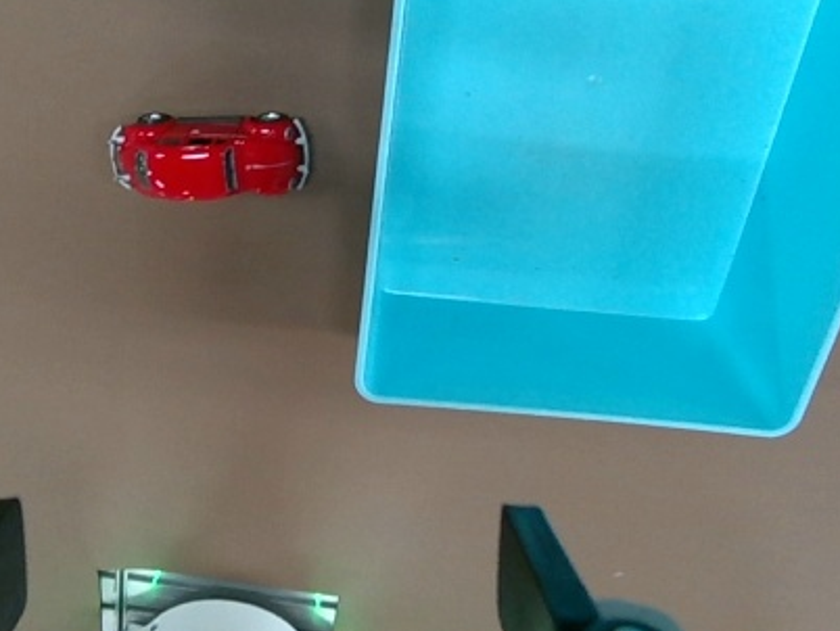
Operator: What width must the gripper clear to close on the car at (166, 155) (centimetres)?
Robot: Looks like 5cm.
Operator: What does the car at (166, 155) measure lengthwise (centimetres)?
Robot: Around 12cm, longest side.
